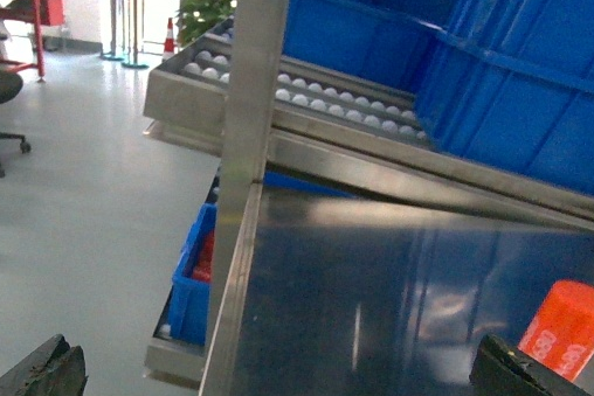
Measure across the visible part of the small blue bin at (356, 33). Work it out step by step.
Actual span ≈ 16.1 cm
Opposite edges: (344, 71), (366, 3)
Span in the image = √((366 − 344)² + (71 − 3)²) = 71 px
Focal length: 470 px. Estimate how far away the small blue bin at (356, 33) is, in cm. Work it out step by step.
Distance = focal length × actual span / span in the image = 470 × 16.1 / 71 = 106.6 cm
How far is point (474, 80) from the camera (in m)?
0.710
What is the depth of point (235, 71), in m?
0.614
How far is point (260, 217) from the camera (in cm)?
61.0
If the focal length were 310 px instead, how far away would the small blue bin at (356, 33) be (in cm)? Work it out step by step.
Distance = focal length × actual span / span in the image = 310 × 16.1 / 71 = 70.3 cm
